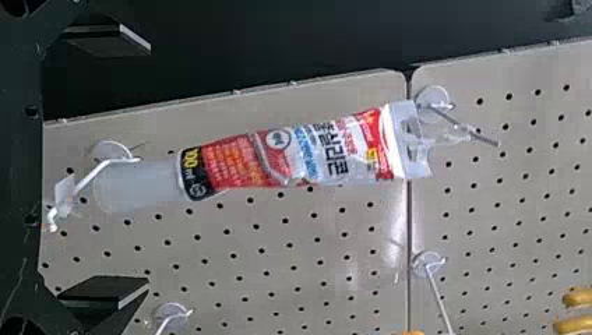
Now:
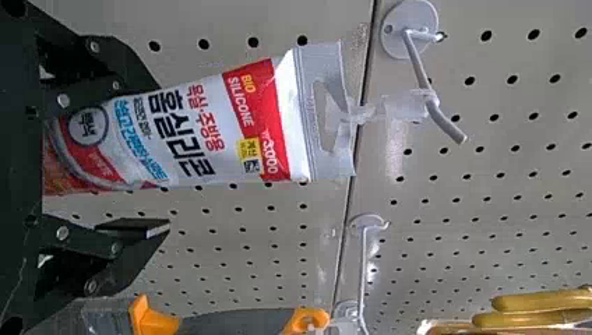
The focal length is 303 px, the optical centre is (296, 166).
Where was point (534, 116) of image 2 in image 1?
[529, 150]
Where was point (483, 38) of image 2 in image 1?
[478, 103]
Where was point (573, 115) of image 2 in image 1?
[556, 145]
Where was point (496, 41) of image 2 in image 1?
[486, 104]
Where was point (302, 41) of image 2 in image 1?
hidden
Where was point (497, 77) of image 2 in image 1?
[495, 127]
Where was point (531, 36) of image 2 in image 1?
[507, 98]
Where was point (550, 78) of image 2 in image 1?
[531, 122]
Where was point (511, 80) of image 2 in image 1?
[505, 127]
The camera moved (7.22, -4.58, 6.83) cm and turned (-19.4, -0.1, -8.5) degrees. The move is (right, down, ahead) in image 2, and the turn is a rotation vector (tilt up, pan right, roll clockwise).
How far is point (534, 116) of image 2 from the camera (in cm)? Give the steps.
Match in image 1: (529, 150)
Lens distortion: small
With the camera's turn undone = (529, 150) rotated by (19.4, 0.1, 8.5) degrees = (551, 80)
Shift in y = 80 − 116 = -36 px
Pixels from centre = 80 − 166 = -86 px
Depth = (focal length × move down − pixels from centre × move ahead) / shift = (303 × (-4.58) − (-86) × 6.83) / (-36) = (-1387.74 − (-587.38)) / (-36) = -800.36 / (-36) = 22.2 cm
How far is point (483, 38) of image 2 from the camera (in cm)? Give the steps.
Match in image 1: (478, 103)
Lens distortion: small
With the camera's turn undone = (478, 103) rotated by (19.4, 0.1, 8.5) degrees = (518, 17)
Shift in x = 518 − 483 = 35 px
Pixels from centre = 518 − 296 = 222 px
Depth = (focal length × move right − pixels from centre × move ahead) / shift = (303 × 7.22 − 222 × 6.83) / 35 = (2187.66 − 1516.26) / 35 = 671.4 / 35 = 19.2 cm
